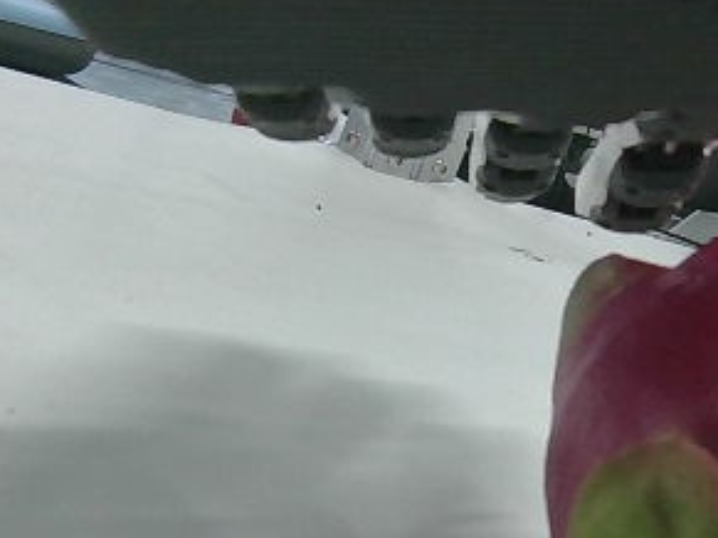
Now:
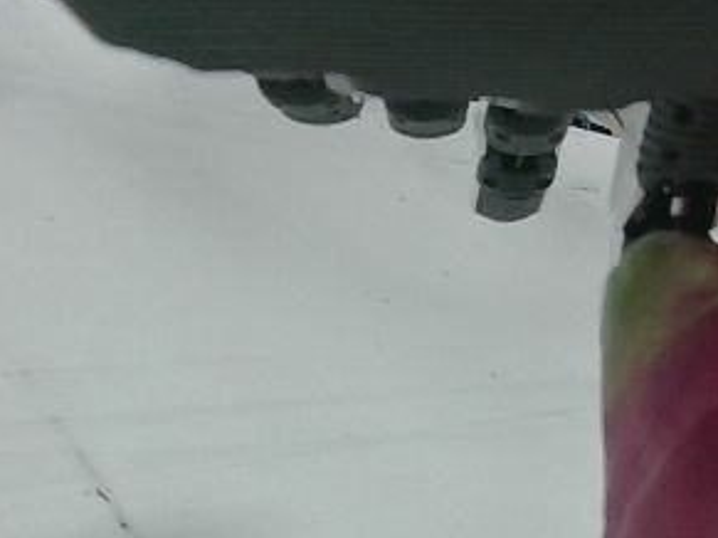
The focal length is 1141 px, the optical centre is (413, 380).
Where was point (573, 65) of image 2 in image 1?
on the gripper
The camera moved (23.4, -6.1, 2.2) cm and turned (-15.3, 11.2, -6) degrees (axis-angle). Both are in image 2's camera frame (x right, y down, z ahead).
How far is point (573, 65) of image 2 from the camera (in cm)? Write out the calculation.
Same point in image 1: it moves with the camera, so can't triangulate
Depth ≈ 9.8 cm
